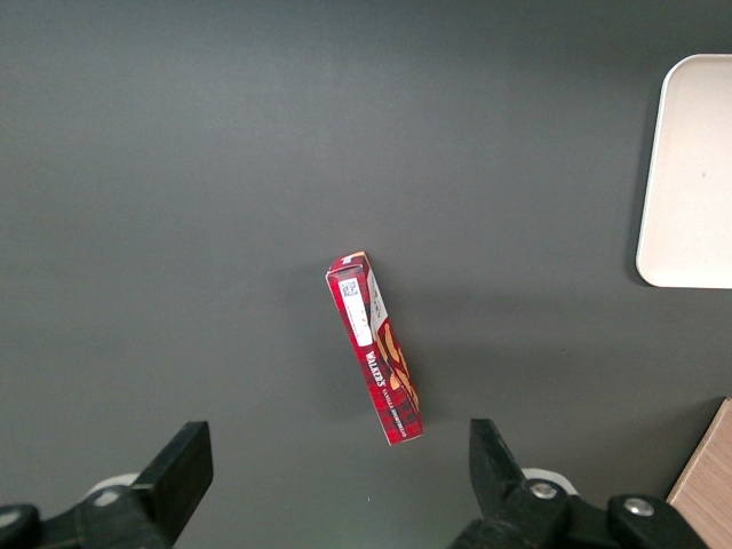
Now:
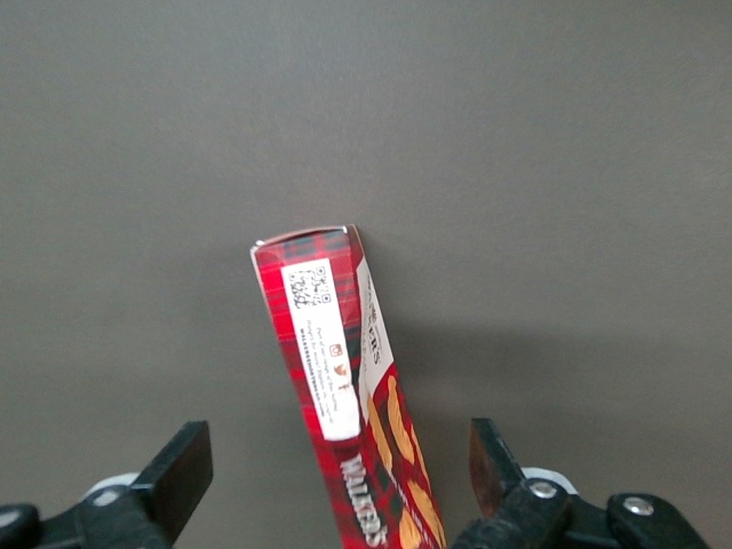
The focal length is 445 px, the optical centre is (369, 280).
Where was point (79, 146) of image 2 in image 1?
[225, 221]
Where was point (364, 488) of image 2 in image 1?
[375, 364]
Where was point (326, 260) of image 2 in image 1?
[355, 278]
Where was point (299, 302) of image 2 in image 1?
[346, 295]
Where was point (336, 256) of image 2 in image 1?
[359, 276]
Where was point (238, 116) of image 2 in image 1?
[303, 201]
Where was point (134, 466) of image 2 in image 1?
[261, 377]
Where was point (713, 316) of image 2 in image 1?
[547, 284]
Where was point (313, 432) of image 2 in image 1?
[354, 344]
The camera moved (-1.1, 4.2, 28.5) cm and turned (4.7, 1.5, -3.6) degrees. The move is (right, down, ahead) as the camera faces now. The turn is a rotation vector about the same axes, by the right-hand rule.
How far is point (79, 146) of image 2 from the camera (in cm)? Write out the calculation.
In image 1: (225, 221)
Lens distortion: small
With the camera's turn undone = (225, 221) rotated by (-4.7, -1.5, 3.6) degrees = (216, 248)
Disparity in x = 216 - 79 = 137 px
Pixels from centre = 216 - 369 = -153 px
Depth = (focal length · move right - pixels from centre · move ahead) / disparity = (445 · (-1.1) - (-153) · 28.5) / 137 = (-489.5 - (-4360.5)) / 137 = 3871 / 137 = 28.3 cm
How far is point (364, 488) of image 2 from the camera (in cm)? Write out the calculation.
In image 1: (375, 364)
Lens distortion: small
With the camera's turn undone = (375, 364) rotated by (-4.7, -1.5, 3.6) degrees = (357, 402)
Disparity in y = 402 - 488 = -86 px
Pixels from centre = 402 - 280 = 122 px
Depth = (focal length · move down - pixels from centre · move ahead) / disparity = (445 · 4.2 - 122 · 28.5) / (-86) = (1869 - 3477) / (-86) = -1608 / (-86) = 18.7 cm
